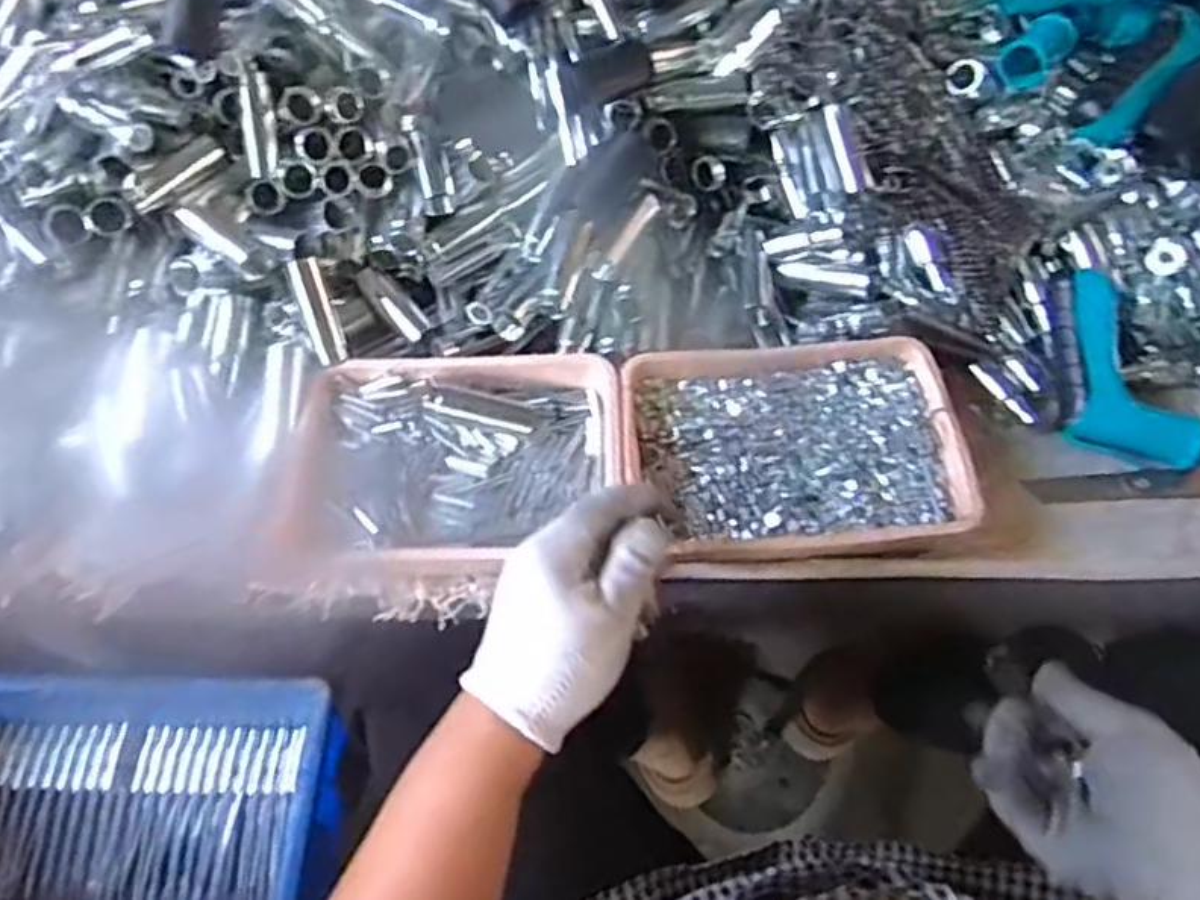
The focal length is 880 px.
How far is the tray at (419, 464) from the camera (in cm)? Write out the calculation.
Edge pixels: (283, 464), (623, 464)
True span ≈ 21.2 cm
Span in the image = 623 - 283 = 340 px
Distance from the camera = focal length · true span / span in the image = 880 · 21.2 / 340 = 54.9 cm
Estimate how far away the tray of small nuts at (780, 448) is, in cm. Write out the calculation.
Edge pixels: (625, 466), (968, 444)
True span ≈ 21.3 cm
Span in the image = √((968 - 625)² + (466 - 444)²) = 344 px
Distance from the camera = focal length · true span / span in the image = 880 · 21.3 / 344 = 54.5 cm
